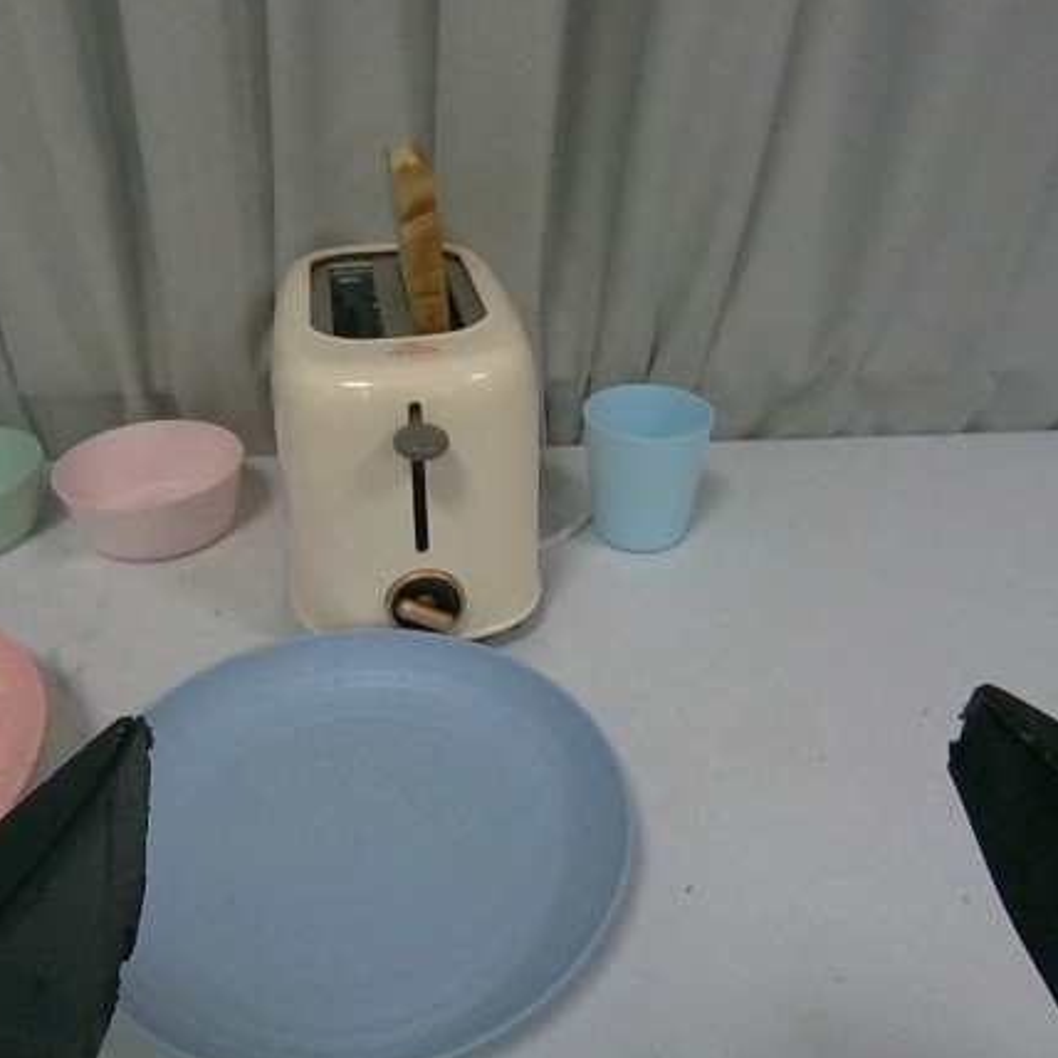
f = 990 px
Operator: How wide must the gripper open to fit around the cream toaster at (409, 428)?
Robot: I'd put it at 12.7 centimetres.
